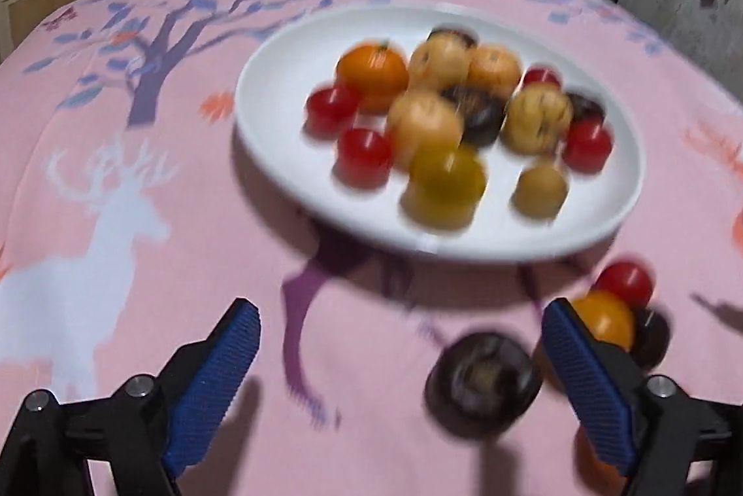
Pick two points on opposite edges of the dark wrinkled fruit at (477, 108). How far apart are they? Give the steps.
True size ≈ 3.8 cm
Endpoints: (467, 86), (493, 142)
Apparent size = √((493 − 467)² + (142 − 86)²) = 62 px
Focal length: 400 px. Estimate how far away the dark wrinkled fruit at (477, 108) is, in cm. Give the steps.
Distance from the camera = focal length × true size / apparent size = 400 × 3.8 / 62 = 24.5 cm
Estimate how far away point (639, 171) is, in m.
0.204
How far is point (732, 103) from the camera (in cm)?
36.2
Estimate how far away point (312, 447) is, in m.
0.127
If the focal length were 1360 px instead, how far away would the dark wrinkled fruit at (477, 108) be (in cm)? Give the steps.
Distance from the camera = focal length × true size / apparent size = 1360 × 3.8 / 62 = 83.4 cm
